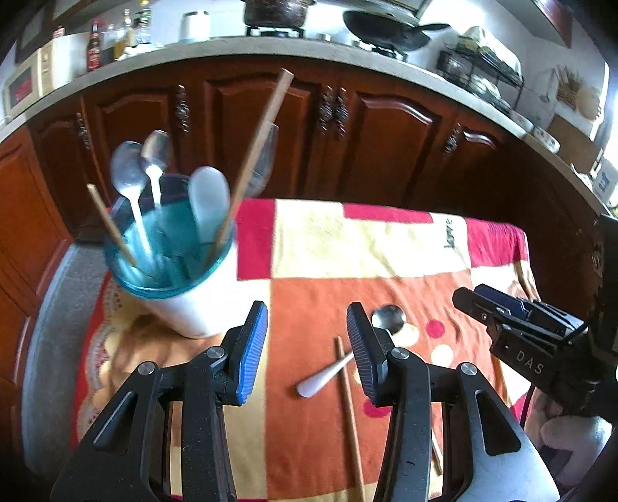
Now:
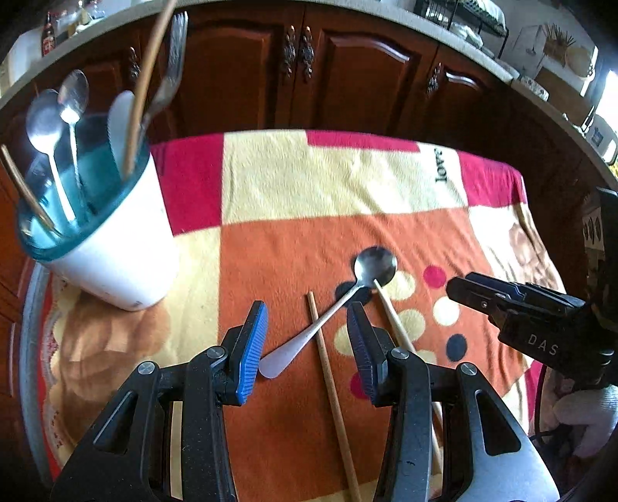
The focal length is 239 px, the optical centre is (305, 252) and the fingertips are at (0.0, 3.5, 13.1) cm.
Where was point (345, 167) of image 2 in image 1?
[371, 236]
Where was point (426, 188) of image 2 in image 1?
[436, 254]
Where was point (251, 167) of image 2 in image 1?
[297, 232]
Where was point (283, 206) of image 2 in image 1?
[321, 267]
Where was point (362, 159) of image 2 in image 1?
[386, 230]
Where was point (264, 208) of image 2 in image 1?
[306, 268]
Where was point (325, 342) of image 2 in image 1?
[348, 375]
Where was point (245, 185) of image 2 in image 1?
[292, 247]
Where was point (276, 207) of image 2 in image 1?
[315, 267]
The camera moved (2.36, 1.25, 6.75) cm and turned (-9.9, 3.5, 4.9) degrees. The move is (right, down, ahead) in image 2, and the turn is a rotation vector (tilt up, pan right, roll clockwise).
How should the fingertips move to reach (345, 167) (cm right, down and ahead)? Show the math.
In image 1: (371, 236)
Lens distortion: too large to triangulate
Depth ≈ 26.0 cm
Right of the camera ≈ 4.5 cm
Down from the camera ≈ -9.9 cm
From the fingertips = (right, down, depth) − fingertips = (4.5, -9.9, 26.0) − (0.0, 3.5, 13.1) = (4.5, -13.4, 12.9) cm
Between the fingers? no
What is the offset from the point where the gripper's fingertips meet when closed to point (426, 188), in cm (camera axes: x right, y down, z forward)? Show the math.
In image 1: (436, 254)
Lens distortion: too large to triangulate
Depth ≈ 28.4 cm
Right of the camera ≈ 16.3 cm
Down from the camera ≈ -8.7 cm
From the fingertips = (right, down, depth) − fingertips = (16.3, -8.7, 28.4) − (0.0, 3.5, 13.1) = (16.3, -12.2, 15.3) cm
Between the fingers? no
